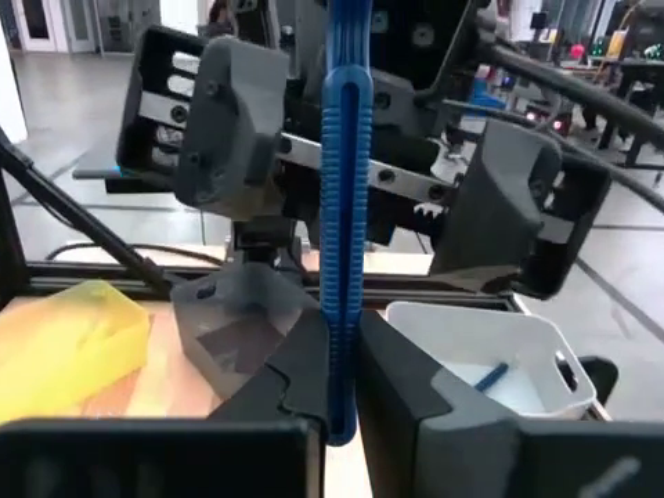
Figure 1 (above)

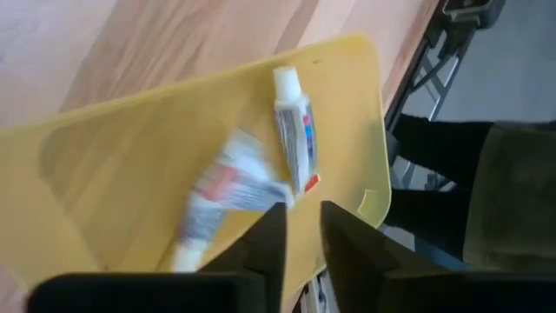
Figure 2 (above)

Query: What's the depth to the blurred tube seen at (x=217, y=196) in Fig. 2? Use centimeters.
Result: 18.4 cm
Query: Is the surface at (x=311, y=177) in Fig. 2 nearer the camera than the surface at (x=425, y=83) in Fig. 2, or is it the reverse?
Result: the surface at (x=311, y=177) in Fig. 2
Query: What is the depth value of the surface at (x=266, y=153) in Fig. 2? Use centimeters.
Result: 20.9 cm
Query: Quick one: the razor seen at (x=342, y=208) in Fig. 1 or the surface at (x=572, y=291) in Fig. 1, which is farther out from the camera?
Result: the surface at (x=572, y=291) in Fig. 1
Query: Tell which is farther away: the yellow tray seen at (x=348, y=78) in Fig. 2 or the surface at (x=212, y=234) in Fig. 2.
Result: the yellow tray seen at (x=348, y=78) in Fig. 2
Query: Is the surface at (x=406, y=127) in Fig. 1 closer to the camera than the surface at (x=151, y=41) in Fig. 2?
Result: no
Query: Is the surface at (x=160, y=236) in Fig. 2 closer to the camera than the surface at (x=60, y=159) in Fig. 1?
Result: yes
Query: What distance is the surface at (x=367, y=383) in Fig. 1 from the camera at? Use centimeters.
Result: 8.4 cm
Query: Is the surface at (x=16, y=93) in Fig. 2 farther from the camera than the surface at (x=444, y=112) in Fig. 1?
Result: no
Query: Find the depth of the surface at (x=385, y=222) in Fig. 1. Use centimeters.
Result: 18.7 cm
